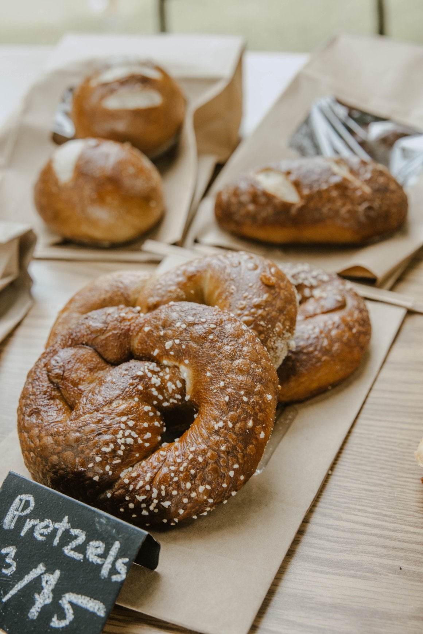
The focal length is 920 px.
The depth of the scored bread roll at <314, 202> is 66.7cm.
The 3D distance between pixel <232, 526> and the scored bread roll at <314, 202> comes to 27.3cm.
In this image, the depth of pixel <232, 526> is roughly 48.8cm.
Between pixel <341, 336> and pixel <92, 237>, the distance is 23.2cm.
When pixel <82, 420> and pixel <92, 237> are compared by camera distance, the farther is pixel <92, 237>.
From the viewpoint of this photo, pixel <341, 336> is 56.5cm away.
